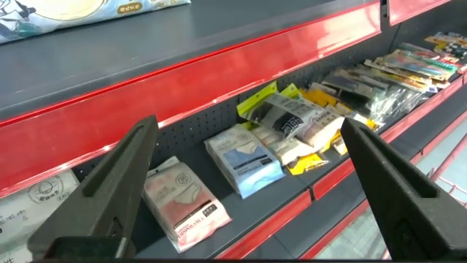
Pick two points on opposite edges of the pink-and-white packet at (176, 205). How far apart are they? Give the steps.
True size ≈ 12.2 cm
Edge pixels: (156, 219), (205, 186)
Apparent size = √((205 − 156)² + (219 − 186)²) = 59 px
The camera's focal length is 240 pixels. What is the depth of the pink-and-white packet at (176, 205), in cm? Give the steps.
Depth = focal length × true size ÷ apparent size = 240 × 12.2 ÷ 59 = 49.6 cm
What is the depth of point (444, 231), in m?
0.07
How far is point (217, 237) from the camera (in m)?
0.49
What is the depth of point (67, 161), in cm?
16.0
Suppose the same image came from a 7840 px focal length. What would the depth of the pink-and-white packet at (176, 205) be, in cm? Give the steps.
Depth = focal length × true size ÷ apparent size = 7840 × 12.2 ÷ 59 = 1621.2 cm
